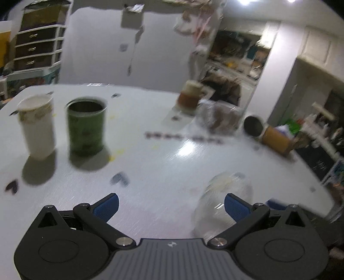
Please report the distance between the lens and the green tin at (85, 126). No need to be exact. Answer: 0.22 m
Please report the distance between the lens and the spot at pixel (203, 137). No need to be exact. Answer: 0.43 m
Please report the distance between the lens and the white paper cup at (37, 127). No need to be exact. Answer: 0.18 m
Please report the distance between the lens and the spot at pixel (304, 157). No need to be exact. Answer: 1.31 m
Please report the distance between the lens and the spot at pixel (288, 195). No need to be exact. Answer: 0.34 m
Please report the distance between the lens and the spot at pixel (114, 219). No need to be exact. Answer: 0.19 m
